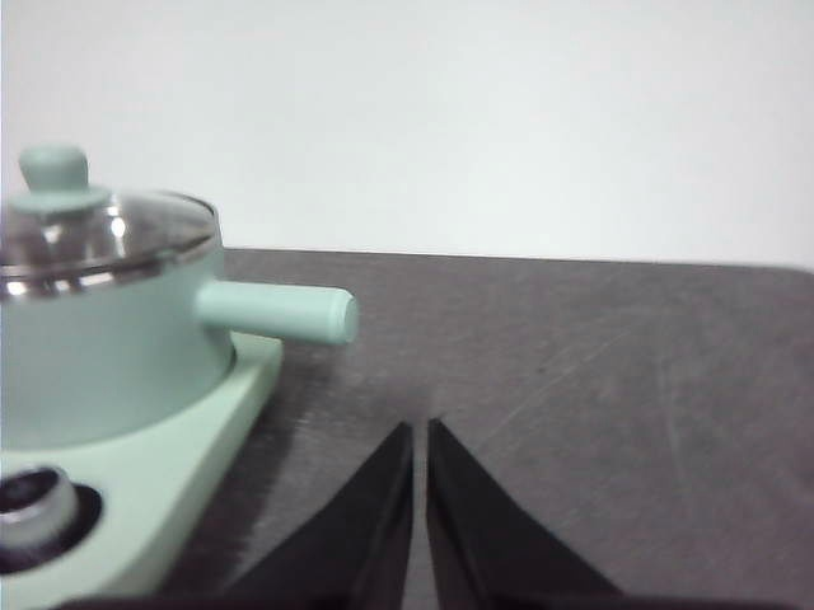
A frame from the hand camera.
Would the hand remain short of the lid at (74, 235) following a 30 centimeters forward move along its axis? Yes or no?
Answer: No
Tell me the sideways distance I'd have to cover to line up with the lid at (74, 235). Report lengths in cm.
Answer: Left: 17.1 centimeters
Distance the end effector must still advance to come level with the pot at (120, 317)? Report lengths in cm.
Answer: 15.2 centimeters
Tell me whether the pot at (120, 317) sits left of the fingers. Yes or no?
Answer: Yes
